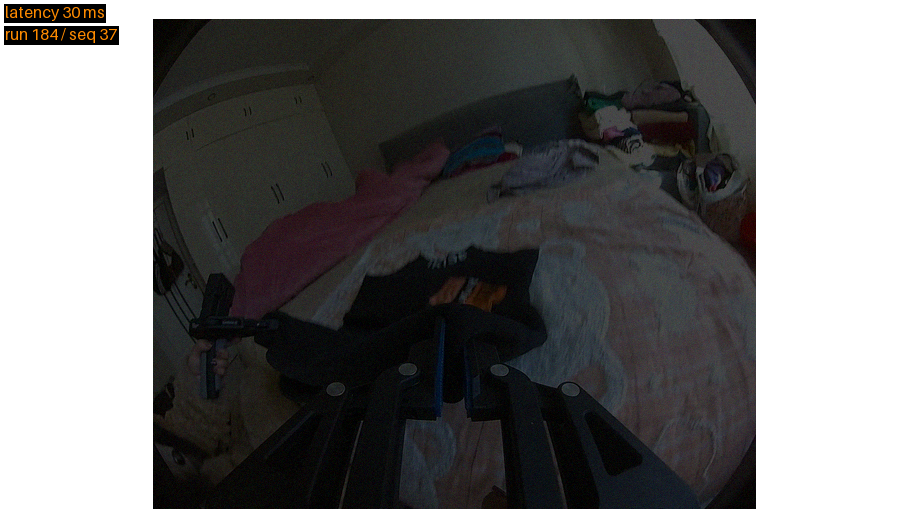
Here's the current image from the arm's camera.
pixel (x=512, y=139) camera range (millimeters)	1804
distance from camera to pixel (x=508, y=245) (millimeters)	508
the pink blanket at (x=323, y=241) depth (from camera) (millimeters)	892
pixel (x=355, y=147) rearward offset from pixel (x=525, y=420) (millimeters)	2513
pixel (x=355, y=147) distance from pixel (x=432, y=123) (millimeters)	1196
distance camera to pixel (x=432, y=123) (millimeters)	2043
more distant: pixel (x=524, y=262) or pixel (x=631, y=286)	pixel (x=524, y=262)
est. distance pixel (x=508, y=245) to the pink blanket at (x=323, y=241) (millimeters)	793
